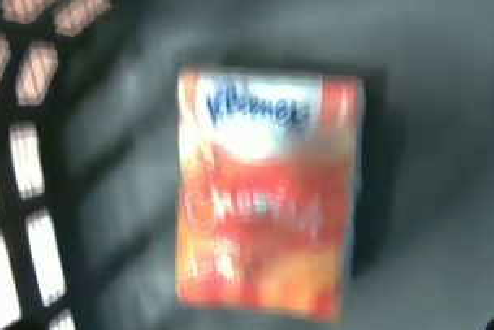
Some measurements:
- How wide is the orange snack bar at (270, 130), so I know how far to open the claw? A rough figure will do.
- 5 centimetres
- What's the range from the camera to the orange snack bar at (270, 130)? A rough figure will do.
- 15 centimetres
